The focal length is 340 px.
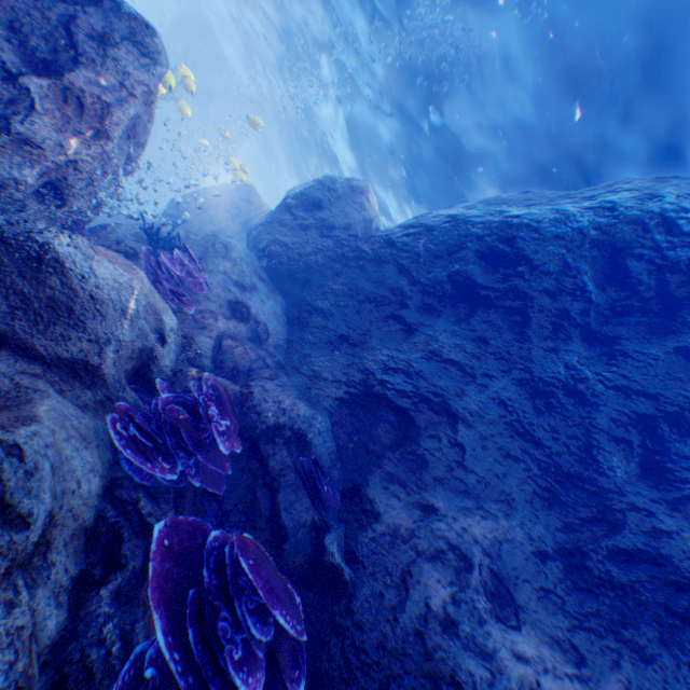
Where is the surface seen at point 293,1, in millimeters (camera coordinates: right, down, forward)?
(-2312, -15505, 15578)

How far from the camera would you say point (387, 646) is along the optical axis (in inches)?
128

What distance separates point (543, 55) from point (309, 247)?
6.86 metres

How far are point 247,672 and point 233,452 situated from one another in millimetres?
2823

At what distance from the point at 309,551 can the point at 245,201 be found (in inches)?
484

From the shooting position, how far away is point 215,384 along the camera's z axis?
4145 mm

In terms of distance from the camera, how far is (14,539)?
6.04ft

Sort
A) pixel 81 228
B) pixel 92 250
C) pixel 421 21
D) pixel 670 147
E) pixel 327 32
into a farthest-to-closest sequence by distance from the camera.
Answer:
1. pixel 327 32
2. pixel 421 21
3. pixel 670 147
4. pixel 81 228
5. pixel 92 250

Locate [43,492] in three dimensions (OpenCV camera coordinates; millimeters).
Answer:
(-1837, 897, 2104)

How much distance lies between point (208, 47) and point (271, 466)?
122ft

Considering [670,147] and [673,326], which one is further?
[670,147]

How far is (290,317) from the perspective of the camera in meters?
7.81

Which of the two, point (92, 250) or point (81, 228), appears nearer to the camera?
point (92, 250)

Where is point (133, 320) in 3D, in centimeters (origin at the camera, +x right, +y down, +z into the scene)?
(-233, -27, 379)

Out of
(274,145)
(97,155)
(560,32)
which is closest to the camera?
(97,155)

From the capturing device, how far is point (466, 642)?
3.23 meters

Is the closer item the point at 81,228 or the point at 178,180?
the point at 81,228

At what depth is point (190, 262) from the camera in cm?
570

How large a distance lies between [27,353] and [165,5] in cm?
5535

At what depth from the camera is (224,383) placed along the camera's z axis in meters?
5.17

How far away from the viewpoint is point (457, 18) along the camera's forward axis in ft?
30.1

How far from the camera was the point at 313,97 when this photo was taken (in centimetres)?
1931

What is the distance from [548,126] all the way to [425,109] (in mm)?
4992
